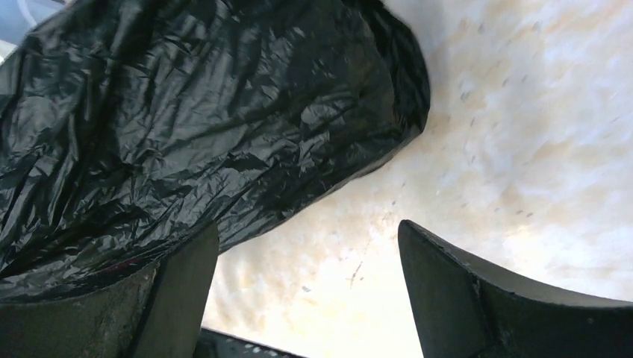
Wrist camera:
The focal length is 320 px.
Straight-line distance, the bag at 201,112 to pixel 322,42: 8.0 cm.
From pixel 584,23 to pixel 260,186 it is 19.9 cm.
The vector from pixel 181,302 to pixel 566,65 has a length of 22.1 cm.
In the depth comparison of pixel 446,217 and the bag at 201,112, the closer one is the bag at 201,112.
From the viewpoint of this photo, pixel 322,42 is 17.6 cm away.
